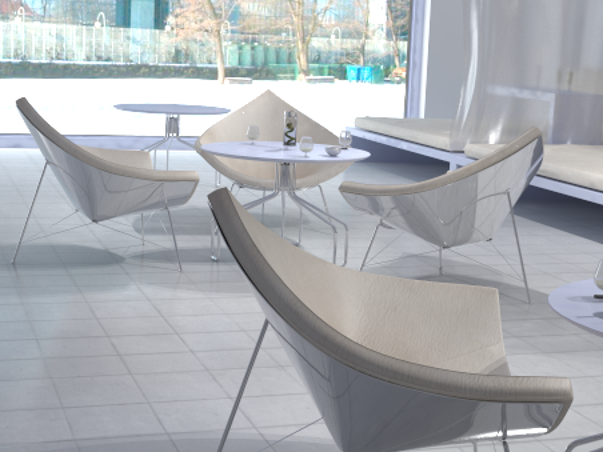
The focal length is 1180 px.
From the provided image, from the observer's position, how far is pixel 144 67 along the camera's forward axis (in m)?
12.0

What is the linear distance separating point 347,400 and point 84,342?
1.97m

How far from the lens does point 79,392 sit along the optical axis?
3.60 metres

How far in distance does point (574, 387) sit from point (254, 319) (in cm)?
130

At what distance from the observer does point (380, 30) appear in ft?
41.9

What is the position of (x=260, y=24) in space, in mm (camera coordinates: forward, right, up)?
(12336, -426, 2113)

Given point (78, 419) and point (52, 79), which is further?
point (52, 79)

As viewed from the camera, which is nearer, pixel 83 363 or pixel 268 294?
pixel 268 294

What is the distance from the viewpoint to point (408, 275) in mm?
5542

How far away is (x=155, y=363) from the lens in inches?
155

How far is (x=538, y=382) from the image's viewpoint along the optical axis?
7.47 feet

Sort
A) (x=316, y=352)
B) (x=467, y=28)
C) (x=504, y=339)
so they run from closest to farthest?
(x=316, y=352), (x=504, y=339), (x=467, y=28)

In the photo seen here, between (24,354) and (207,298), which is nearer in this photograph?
(24,354)

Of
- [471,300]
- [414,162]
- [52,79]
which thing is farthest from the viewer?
[52,79]

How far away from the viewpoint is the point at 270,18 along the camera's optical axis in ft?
40.5

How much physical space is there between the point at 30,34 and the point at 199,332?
26.2 feet

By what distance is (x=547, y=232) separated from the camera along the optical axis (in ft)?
22.8

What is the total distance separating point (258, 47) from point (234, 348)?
28.0 feet

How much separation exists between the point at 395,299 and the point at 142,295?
2054 mm

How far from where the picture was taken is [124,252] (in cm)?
579

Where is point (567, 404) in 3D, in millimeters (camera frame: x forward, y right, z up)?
(2295, 515, -345)

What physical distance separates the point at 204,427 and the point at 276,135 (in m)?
3.75

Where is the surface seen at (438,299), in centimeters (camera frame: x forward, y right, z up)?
(307, 35, -19)
